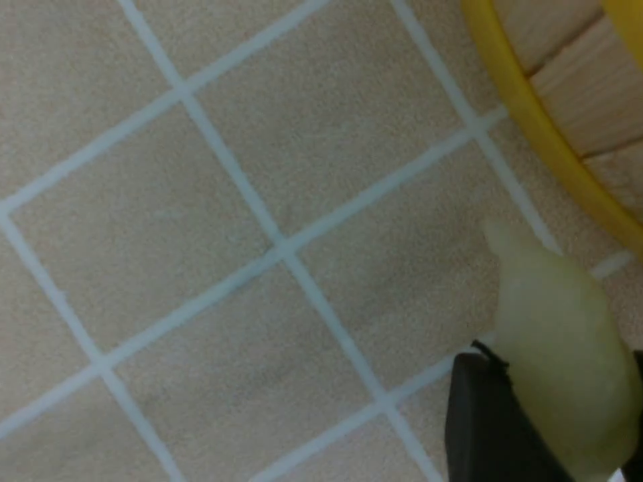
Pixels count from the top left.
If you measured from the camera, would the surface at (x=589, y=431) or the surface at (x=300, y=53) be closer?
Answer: The surface at (x=589, y=431)
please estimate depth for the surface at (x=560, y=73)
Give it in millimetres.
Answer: 102 mm
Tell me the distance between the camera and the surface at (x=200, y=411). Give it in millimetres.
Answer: 139 mm
